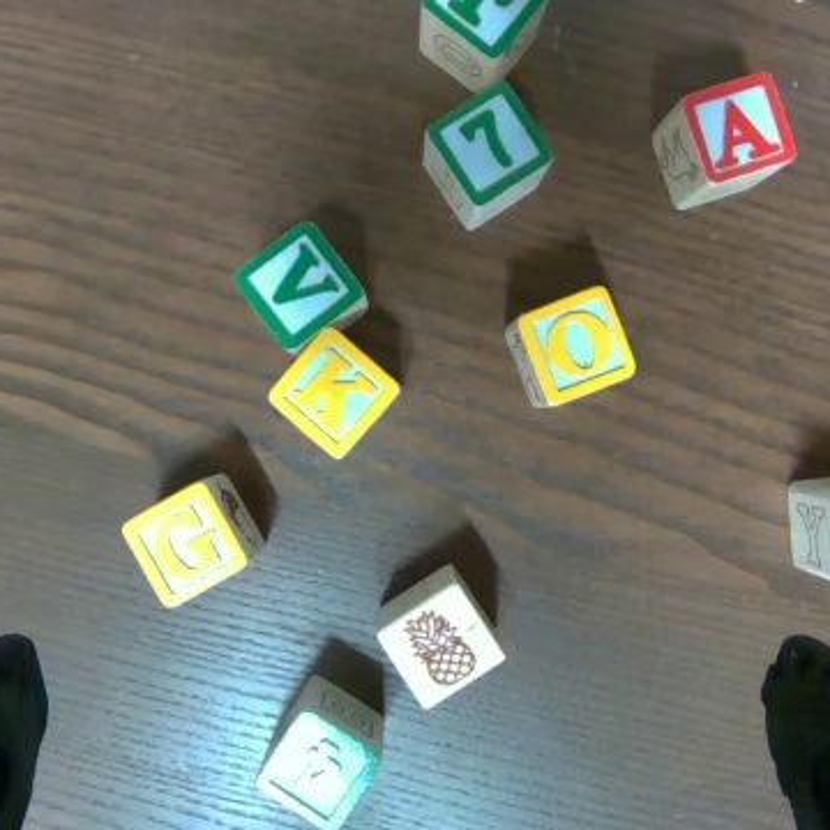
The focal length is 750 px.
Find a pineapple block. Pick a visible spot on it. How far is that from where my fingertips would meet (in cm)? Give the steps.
Where the fingertips would meet: pixel (389, 680), depth: about 9.5 cm
Pineapple block: pixel (439, 635), depth: about 22.9 cm
Ahead = object depth - fingertip depth = 22.9 - 9.5 = 13.4 cm
Right of the fingertips: about 1.4 cm
Down from the fingertips: about 3.3 cm
Total distance = sqrt(ahead^2 + right^2 + down^2) = sqrt(13.4^2 + 1.4^2 + 3.3^2) = 13.9 cm
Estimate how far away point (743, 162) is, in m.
0.23
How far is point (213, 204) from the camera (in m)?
0.26
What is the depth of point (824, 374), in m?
0.26
